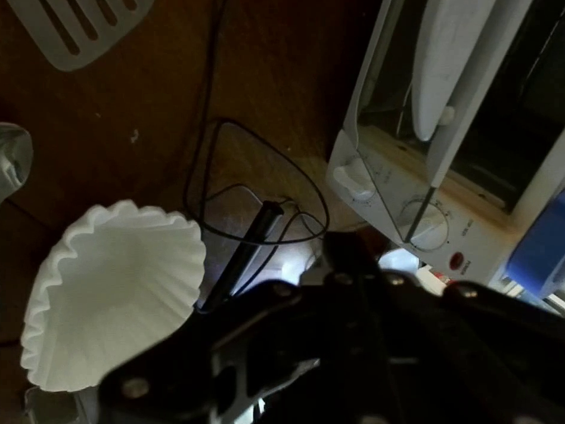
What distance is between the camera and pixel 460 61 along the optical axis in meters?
0.210

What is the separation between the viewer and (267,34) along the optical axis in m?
0.330

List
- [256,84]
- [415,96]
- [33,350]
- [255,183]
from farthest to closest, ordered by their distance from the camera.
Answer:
[255,183] > [256,84] > [33,350] > [415,96]

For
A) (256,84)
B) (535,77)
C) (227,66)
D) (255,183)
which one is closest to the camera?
(227,66)

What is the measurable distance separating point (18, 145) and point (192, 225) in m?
0.129

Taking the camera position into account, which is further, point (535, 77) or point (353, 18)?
point (535, 77)

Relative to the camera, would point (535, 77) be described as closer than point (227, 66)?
No

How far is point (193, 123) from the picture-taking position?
0.336 m

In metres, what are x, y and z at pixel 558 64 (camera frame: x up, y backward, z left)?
(0.157, -0.479, -0.292)

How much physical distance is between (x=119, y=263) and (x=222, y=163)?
121 mm

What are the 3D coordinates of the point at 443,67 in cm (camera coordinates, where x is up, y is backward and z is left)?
(6.8, -21.1, -7.6)

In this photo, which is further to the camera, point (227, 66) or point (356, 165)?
point (356, 165)

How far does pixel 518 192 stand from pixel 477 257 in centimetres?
6.1

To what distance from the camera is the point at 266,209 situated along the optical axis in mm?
372

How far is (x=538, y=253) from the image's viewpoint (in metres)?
0.305

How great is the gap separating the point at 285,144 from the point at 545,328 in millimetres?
325

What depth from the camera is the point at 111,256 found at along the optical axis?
35.0 cm

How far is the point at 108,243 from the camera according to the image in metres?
0.340

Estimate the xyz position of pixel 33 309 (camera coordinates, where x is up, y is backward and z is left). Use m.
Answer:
(-0.059, -0.259, 0.151)

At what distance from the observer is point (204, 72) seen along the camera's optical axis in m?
0.316

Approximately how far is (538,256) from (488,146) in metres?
0.139

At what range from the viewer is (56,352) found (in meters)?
0.310

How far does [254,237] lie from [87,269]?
139 millimetres
